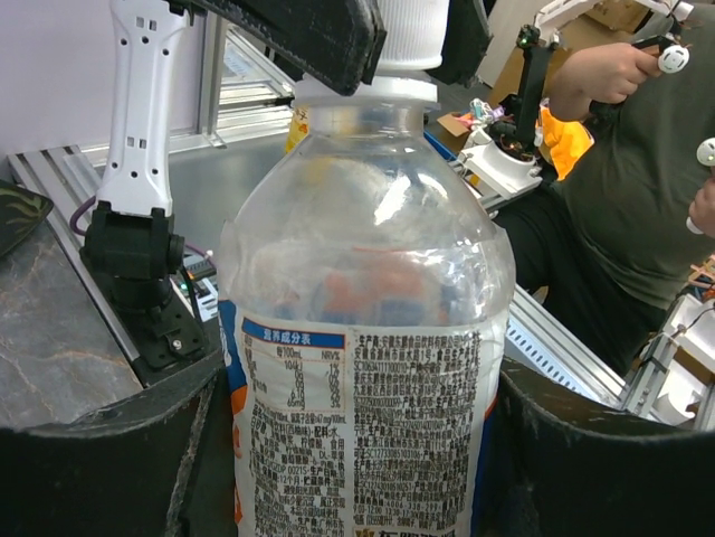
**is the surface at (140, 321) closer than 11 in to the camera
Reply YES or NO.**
NO

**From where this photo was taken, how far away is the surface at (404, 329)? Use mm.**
77

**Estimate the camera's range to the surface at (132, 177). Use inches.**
16

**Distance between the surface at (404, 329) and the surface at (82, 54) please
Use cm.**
71

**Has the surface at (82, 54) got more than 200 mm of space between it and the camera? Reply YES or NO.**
YES

